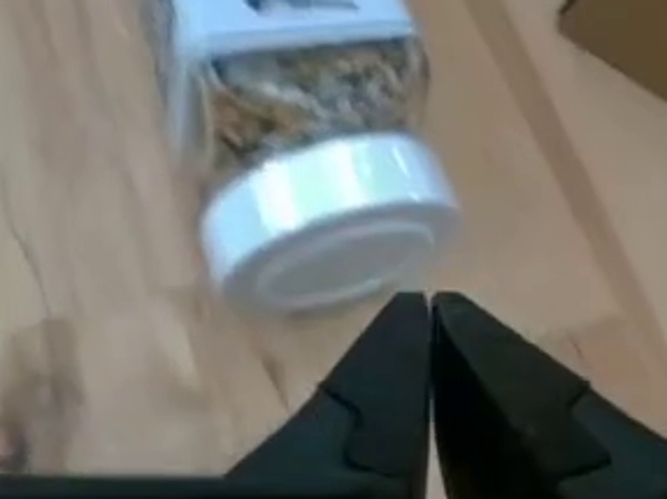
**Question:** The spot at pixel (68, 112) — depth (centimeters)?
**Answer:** 15.8 centimeters.

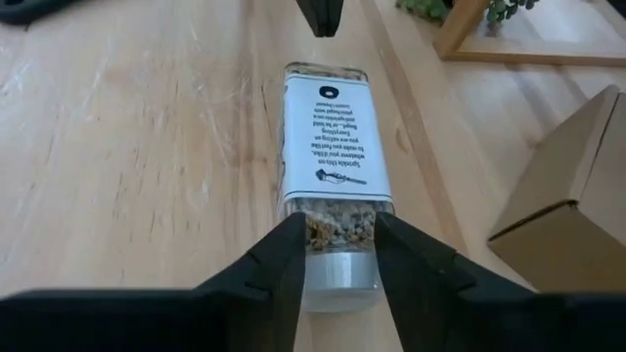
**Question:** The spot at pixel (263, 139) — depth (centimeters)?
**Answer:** 17.5 centimeters.

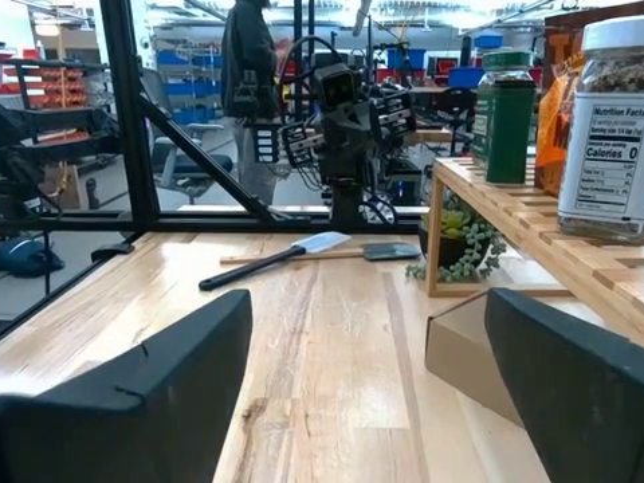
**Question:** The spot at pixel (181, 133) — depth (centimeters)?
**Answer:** 73.0 centimeters.

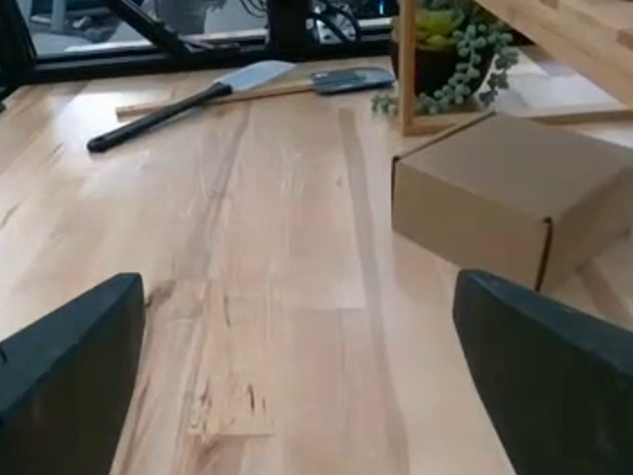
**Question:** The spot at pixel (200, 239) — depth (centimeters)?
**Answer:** 38.9 centimeters.

